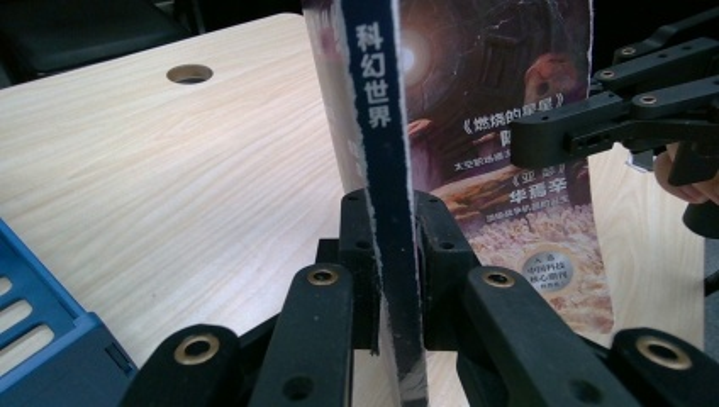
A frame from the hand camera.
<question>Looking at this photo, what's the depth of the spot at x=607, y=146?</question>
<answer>0.15 m.</answer>
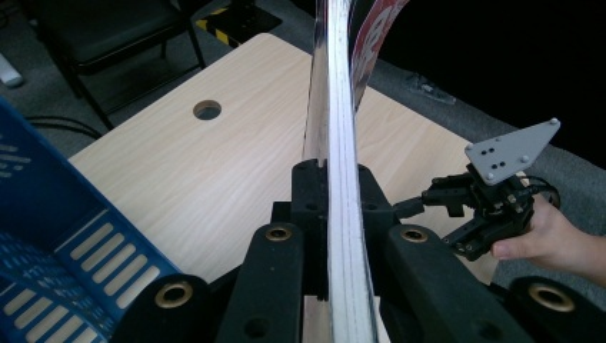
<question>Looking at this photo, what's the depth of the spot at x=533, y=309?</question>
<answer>0.05 m.</answer>
